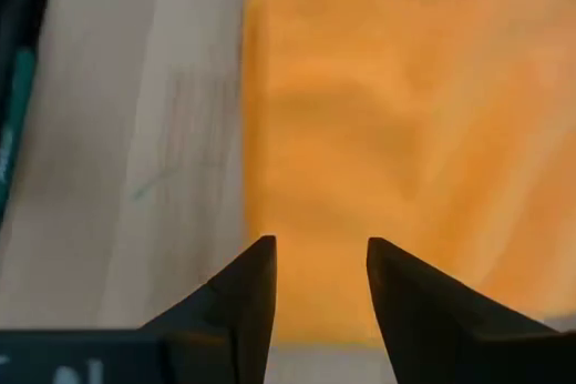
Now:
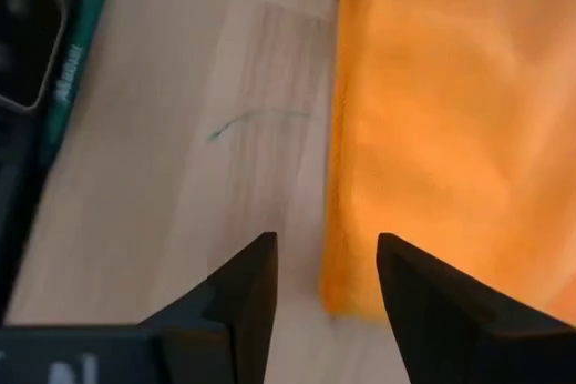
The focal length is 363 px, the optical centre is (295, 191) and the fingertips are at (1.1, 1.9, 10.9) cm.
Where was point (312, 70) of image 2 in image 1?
[225, 125]
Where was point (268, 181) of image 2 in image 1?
[192, 225]
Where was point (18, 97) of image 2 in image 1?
out of view
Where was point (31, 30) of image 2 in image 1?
out of view
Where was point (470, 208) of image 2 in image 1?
[381, 231]
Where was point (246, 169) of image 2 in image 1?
[171, 218]
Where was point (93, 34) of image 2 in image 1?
[24, 117]
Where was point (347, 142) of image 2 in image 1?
[259, 188]
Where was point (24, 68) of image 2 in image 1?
out of view
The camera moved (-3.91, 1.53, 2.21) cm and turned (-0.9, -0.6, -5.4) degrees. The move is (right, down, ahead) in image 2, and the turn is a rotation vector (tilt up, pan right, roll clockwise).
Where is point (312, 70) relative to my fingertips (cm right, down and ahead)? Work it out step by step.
Match in image 1: (225, 125)
Lens distortion: small
With the camera's turn undone = (225, 125) rotated by (0.9, 0.6, 5.4) degrees = (236, 113)
Shift in x = 236 − 312 = -76 px
Pixels from centre = 236 − 295 = -59 px
Depth = (focal length × move right − pixels from centre × move ahead) / shift = (363 × (-3.91) − (-59) × 2.21) / (-76) = (-1419.33 − (-130.39)) / (-76) = -1288.94 / (-76) = 17.0 cm
Right of the camera = (x − centre x) × depth / focal length = (312 − 295) × 17.0 / 363 = 0.8 cm
Down from the camera = (y − centre y) × depth / focal length = (70 − 191) × 17.0 / 363 = -5.7 cm
From the fingertips = (right, down, depth) − fingertips = (0.8, -5.7, 17.0) − (1.1, 1.9, 10.9) = (-0.3, -7.6, 6.1) cm
Would closing now pinch that exact spot? no
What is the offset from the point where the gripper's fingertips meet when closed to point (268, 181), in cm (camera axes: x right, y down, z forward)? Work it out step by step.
Match in image 1: (192, 225)
Lens distortion: small
With the camera's turn undone = (192, 225) rotated by (0.9, 0.6, 5.4) degrees = (194, 210)
Shift in x = 194 − 268 = -74 px
Pixels from centre = 194 − 295 = -101 px
Depth = (focal length × move right − pixels from centre × move ahead) / shift = (363 × (-3.91) − (-101) × 2.21) / (-74) = (-1419.33 − (-223.21)) / (-74) = -1196.12 / (-74) = 16.2 cm
Right of the camera = (x − centre x) × depth / focal length = (268 − 295) × 16.2 / 363 = -1.2 cm
Down from the camera = (y − centre y) × depth / focal length = (181 − 191) × 16.2 / 363 = -0.4 cm
From the fingertips = (right, down, depth) − fingertips = (-1.2, -0.4, 16.2) − (1.1, 1.9, 10.9) = (-2.3, -2.3, 5.3) cm
Would closing now pinch that exact spot? no
